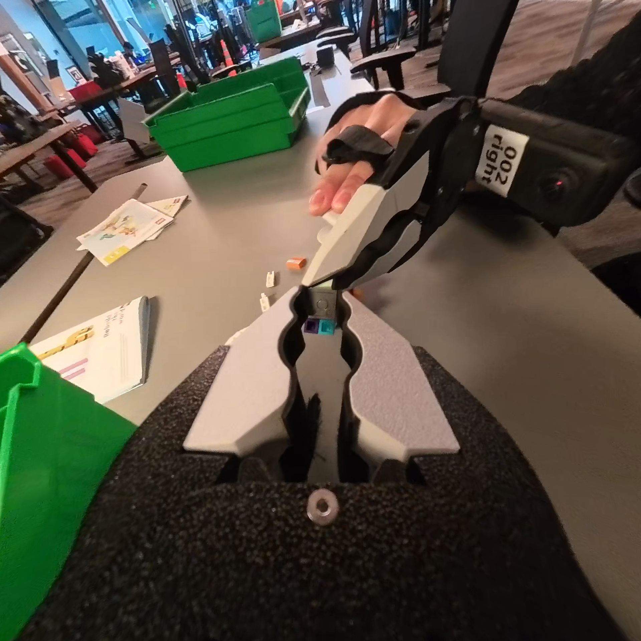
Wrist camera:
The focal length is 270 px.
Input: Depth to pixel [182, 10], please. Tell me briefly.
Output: Pixel [182, 10] sits 413.0 cm from the camera.
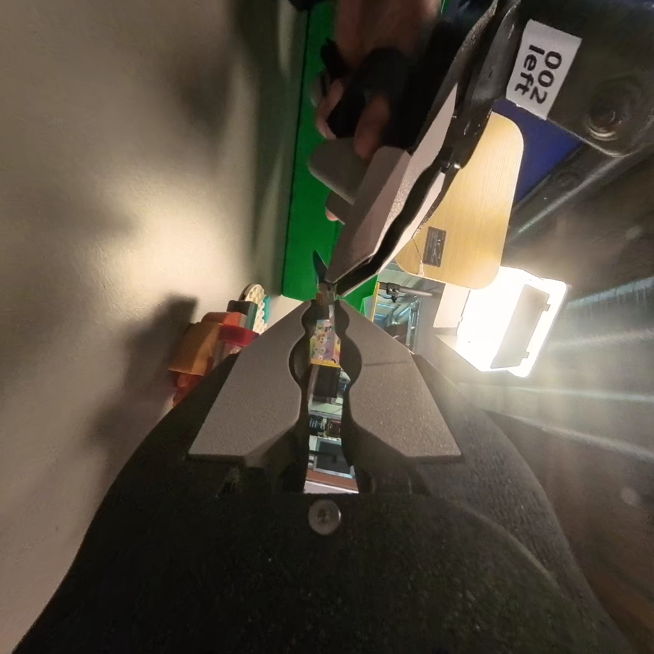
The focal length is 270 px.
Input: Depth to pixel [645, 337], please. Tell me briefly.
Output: Pixel [645, 337] sits 176.0 cm from the camera.
